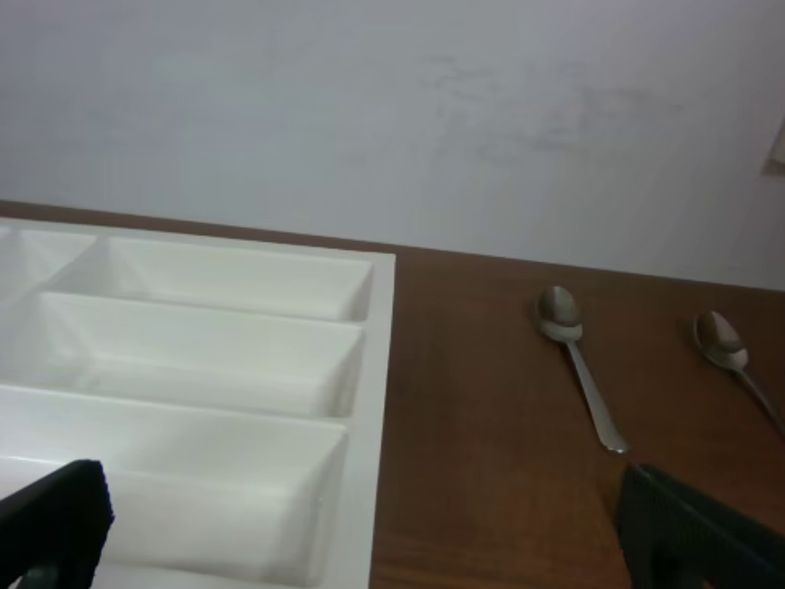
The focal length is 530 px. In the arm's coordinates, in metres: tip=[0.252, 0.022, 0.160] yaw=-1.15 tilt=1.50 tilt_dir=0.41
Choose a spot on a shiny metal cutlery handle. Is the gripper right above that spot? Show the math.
Shiny metal cutlery handle: pixel (614, 442)
Going straight down, the gripper lands: below the picture
Error right in the picture: about 0.186 m
Error up in the picture: about 0.200 m
Picture right, in the arm's axes = (cos(yaw), sin(yaw)) = (cos(-1.15), sin(-1.15)) = (0.408, -0.913)
Picture up, in the arm's axes = (-sin(yaw), cos(yaw)) = (0.913, 0.408)
Move = error right * picture right + error up * picture up = 0.186 * (0.408, -0.913) + 0.200 * (0.913, 0.408) = (0.258, -0.088) m
Target = tip + move = (0.252, 0.022) + (0.258, -0.088) = (0.510, -0.066) m
Distance to move = sqrt(0.258^2 + (-0.088)^2) = 0.273 m
Lined up (within 0.02 m)? 0.273 >= 0.02, so no
